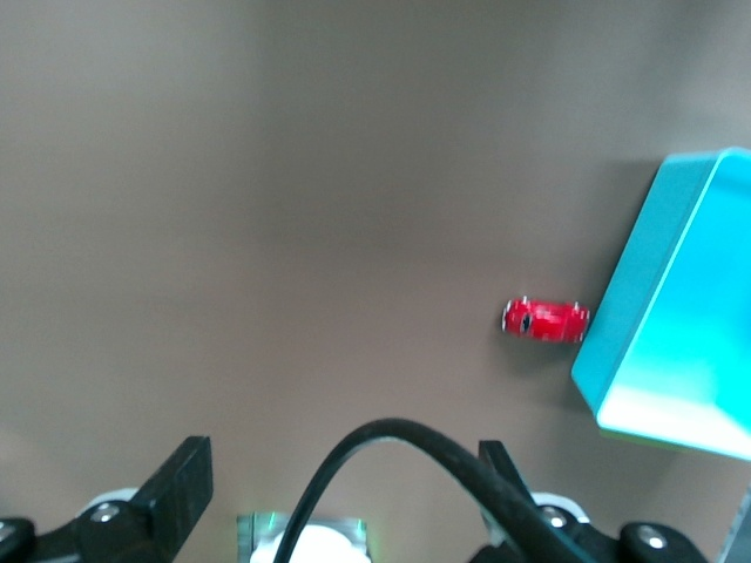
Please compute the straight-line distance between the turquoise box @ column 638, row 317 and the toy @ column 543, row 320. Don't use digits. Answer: nine centimetres
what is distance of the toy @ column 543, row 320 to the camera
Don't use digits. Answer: forty-eight centimetres
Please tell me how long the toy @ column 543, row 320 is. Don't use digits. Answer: nine centimetres
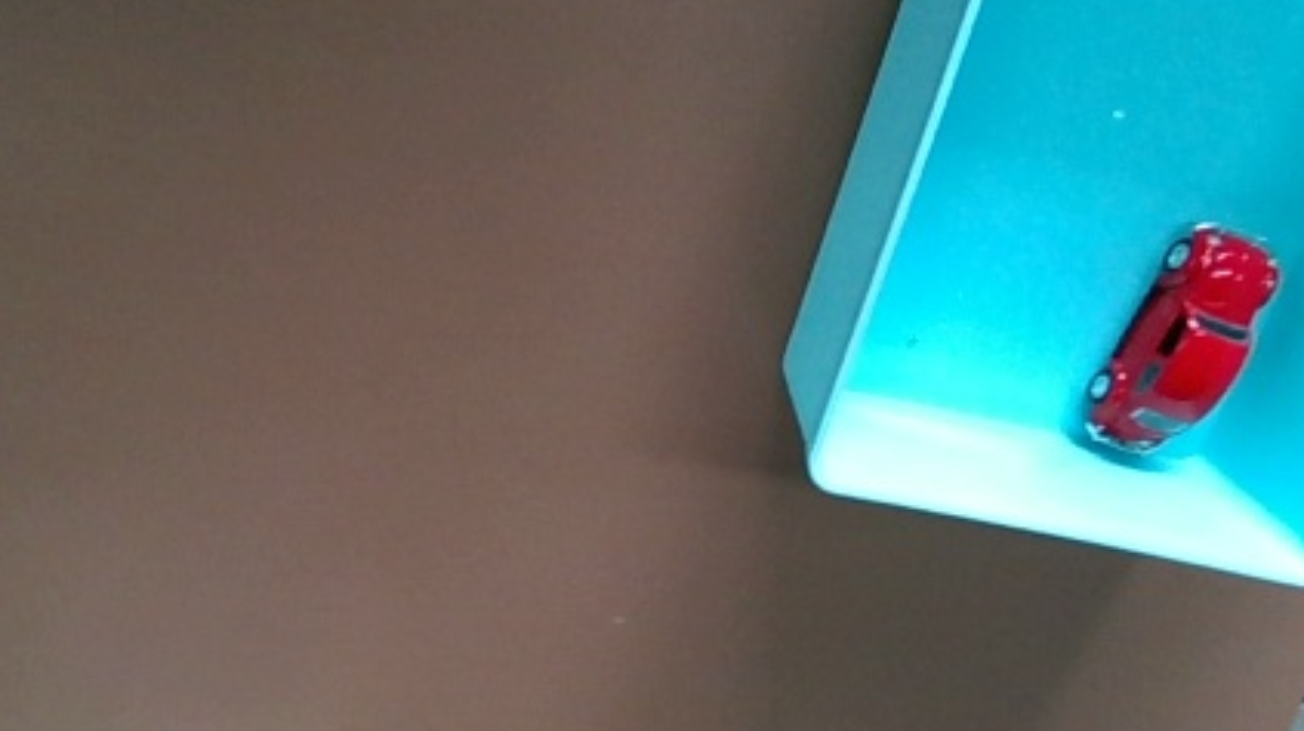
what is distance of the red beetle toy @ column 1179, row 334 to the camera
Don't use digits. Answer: fifty centimetres
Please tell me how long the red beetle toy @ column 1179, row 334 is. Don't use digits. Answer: ten centimetres
